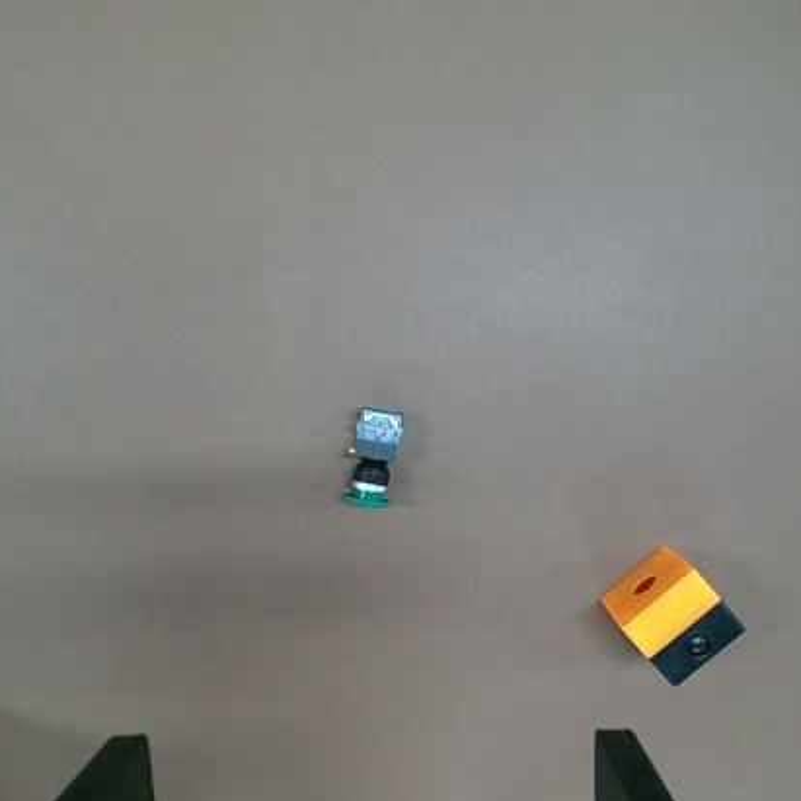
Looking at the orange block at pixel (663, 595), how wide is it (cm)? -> ~7.0 cm
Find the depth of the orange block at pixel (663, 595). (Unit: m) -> ~0.567 m
